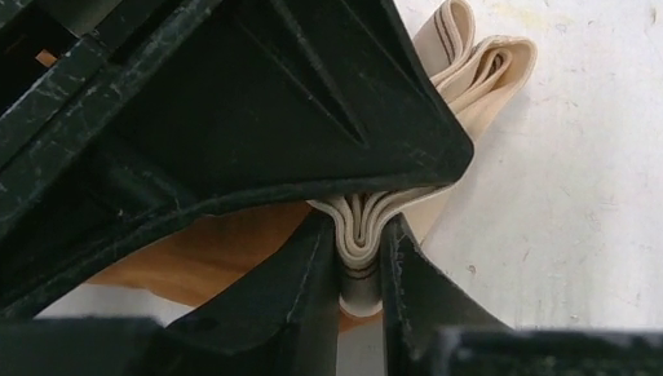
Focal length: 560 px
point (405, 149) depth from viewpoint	0.13 metres
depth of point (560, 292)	0.17 metres
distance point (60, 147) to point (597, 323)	0.15 metres
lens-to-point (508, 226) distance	0.17 metres
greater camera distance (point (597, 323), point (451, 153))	point (597, 323)
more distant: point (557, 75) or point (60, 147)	point (557, 75)
